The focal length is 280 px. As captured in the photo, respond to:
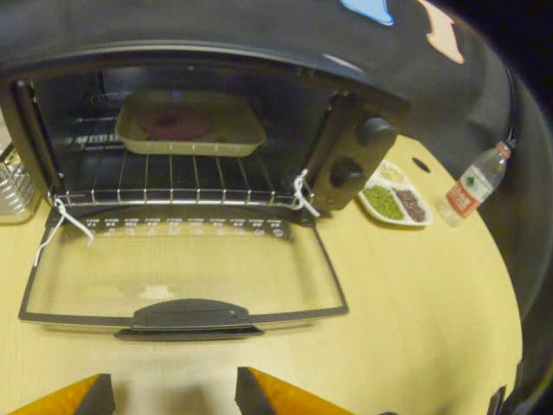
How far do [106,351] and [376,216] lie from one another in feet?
1.213

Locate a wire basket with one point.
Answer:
(3, 184)

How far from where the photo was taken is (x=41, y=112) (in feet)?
0.495

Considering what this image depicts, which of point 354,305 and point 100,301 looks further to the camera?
point 354,305

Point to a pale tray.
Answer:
(190, 138)

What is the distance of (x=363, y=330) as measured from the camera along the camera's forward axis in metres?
0.260

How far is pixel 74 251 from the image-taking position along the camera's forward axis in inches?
8.36

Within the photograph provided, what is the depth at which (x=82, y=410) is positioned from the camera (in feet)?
0.205

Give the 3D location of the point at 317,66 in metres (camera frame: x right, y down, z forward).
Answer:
(0.044, -0.123, 0.189)

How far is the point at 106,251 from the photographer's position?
226mm

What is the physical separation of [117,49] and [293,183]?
0.215m

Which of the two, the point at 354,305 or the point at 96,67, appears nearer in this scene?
the point at 96,67

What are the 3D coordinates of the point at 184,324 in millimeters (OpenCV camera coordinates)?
(-62, 96, 175)

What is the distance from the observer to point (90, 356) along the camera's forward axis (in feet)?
0.507

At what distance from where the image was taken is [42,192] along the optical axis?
0.194m

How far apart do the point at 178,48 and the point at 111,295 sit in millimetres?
235

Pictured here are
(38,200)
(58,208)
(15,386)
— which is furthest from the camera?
(38,200)

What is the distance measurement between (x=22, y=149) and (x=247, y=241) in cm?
24.4

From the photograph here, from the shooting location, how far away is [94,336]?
0.553 ft

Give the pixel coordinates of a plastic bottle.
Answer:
(473, 184)

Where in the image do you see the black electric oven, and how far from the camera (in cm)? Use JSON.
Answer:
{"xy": [348, 153], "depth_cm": 27.0}
